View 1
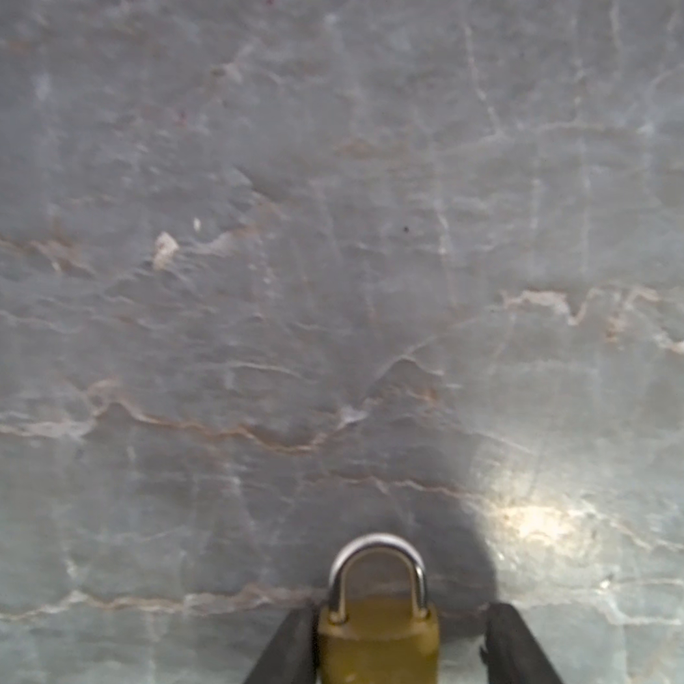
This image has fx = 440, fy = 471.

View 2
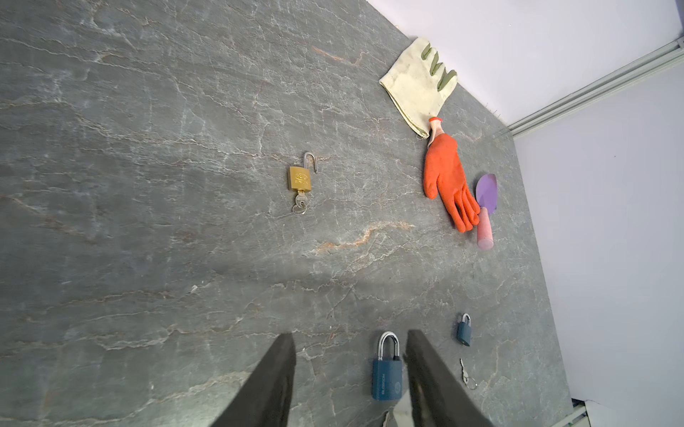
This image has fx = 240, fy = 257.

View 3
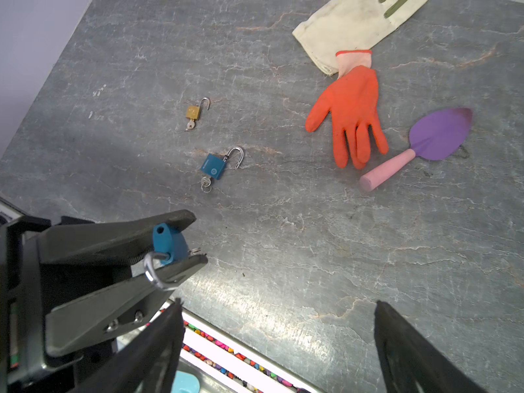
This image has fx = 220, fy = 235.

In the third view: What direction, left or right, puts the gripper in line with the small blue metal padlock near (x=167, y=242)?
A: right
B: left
B
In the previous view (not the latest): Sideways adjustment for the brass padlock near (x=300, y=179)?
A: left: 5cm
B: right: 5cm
A
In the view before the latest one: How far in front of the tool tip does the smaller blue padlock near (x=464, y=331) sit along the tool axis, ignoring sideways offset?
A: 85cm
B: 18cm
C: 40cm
B
